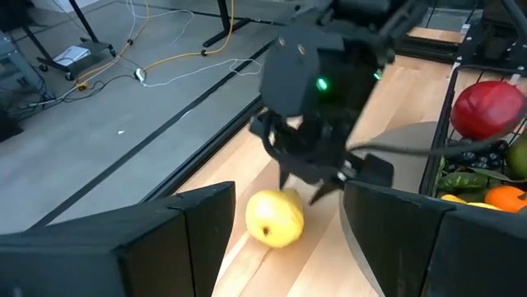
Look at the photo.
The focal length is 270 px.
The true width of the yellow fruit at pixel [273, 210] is eight centimetres.
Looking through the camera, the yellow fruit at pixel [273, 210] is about thirty-six centimetres away.
